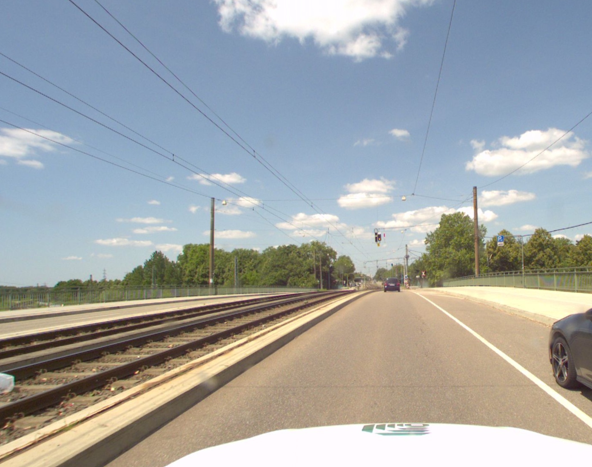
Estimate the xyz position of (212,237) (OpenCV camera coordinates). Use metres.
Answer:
(-8.98, 0.59, 51.68)

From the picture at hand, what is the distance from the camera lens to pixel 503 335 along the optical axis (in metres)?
8.47

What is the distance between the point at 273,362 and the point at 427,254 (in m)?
72.6

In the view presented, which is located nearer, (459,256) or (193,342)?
(193,342)

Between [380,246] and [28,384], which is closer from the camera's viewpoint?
[28,384]

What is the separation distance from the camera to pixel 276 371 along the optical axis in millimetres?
6456

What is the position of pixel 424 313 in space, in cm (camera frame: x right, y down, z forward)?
(466, 285, 1411)

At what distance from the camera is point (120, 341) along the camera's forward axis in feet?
31.8

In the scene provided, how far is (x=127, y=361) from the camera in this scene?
758cm

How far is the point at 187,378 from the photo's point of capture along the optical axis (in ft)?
18.2

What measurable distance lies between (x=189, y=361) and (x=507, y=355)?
522 centimetres

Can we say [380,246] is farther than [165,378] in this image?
Yes

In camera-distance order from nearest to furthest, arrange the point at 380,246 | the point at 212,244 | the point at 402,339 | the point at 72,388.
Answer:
1. the point at 72,388
2. the point at 402,339
3. the point at 380,246
4. the point at 212,244

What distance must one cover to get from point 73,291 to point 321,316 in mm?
22787

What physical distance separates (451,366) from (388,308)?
11390 mm

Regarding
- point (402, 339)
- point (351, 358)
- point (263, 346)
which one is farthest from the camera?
point (402, 339)

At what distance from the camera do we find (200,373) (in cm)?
571

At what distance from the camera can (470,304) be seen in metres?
17.8

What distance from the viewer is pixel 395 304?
19603mm

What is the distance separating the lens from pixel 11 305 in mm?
26451

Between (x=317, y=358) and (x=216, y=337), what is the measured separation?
280cm

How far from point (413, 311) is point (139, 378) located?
37.3ft

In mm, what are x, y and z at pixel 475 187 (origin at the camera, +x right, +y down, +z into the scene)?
(20465, -5418, 43998)
